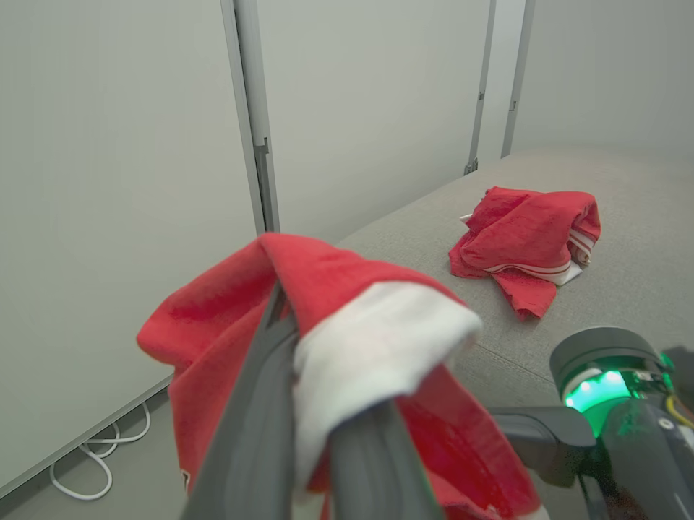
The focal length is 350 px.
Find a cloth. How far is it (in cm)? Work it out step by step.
Position in the image: (528, 240)
Endpoints: (478, 205), (579, 273)
Size in the image = sqrt((579 - 478)^2 + (273 - 205)^2) = 122 px
Actual size: about 16.2 cm
Depth = focal length * actual size / size in the image = 350 * 16.2 / 122 = 46.5 cm
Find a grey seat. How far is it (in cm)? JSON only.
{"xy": [669, 244], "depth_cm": 52.3}
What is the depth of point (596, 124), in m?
1.131
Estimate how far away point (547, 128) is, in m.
1.259
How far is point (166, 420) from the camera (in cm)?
73.1
